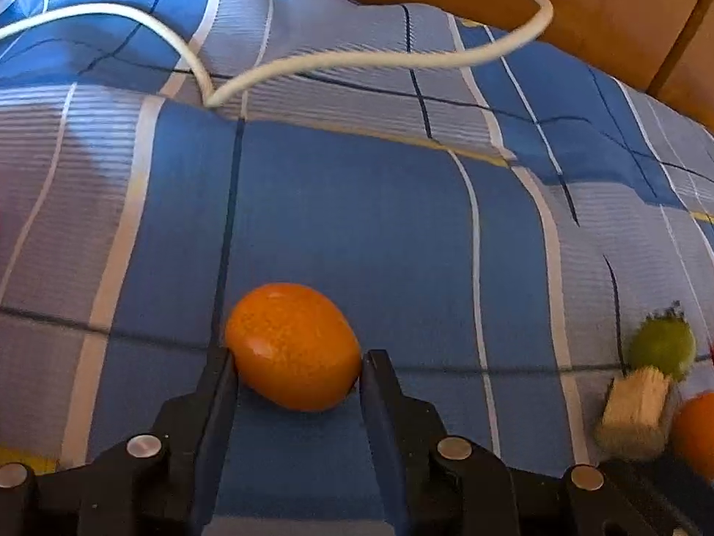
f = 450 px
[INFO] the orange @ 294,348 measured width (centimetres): 3.7
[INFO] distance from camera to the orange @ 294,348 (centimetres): 10.9
